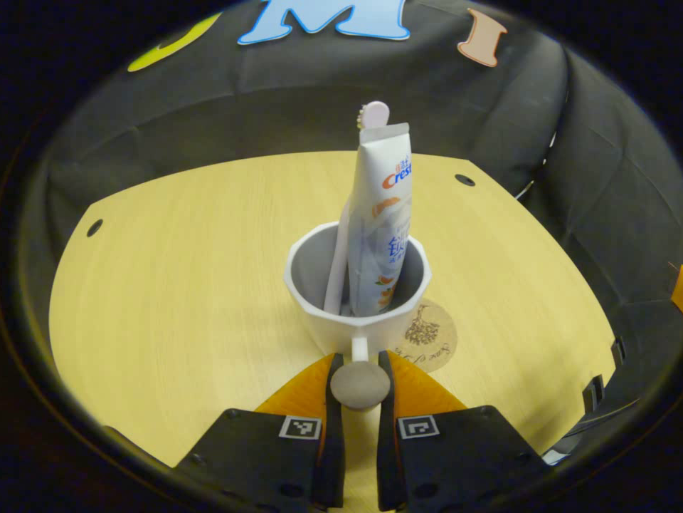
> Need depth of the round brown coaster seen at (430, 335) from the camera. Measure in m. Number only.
0.205
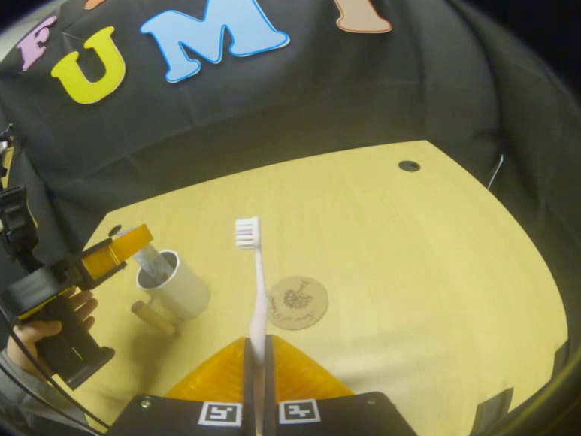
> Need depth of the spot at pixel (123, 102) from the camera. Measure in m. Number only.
0.539
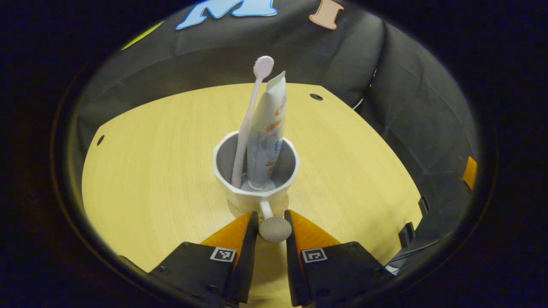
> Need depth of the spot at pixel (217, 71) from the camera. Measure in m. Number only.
0.389
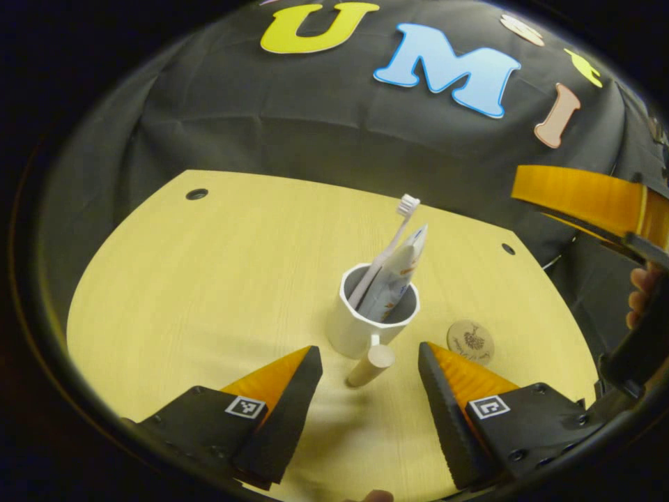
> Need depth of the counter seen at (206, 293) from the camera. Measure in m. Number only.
0.264
